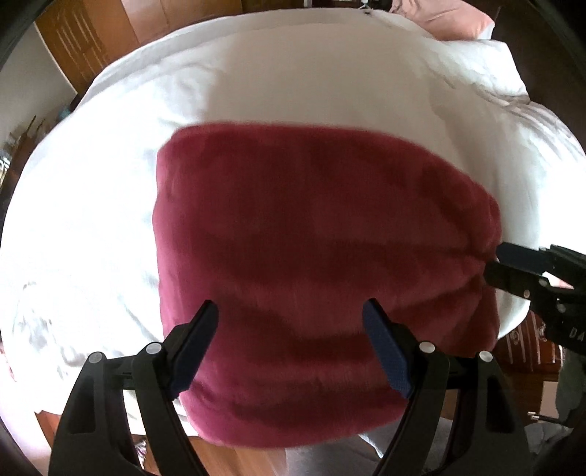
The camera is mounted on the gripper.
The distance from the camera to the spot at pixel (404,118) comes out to 0.266 meters.
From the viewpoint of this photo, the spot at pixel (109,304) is 0.229 meters away.
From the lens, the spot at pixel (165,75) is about 0.301 meters away.
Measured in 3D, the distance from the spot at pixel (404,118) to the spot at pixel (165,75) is 0.440 meters.
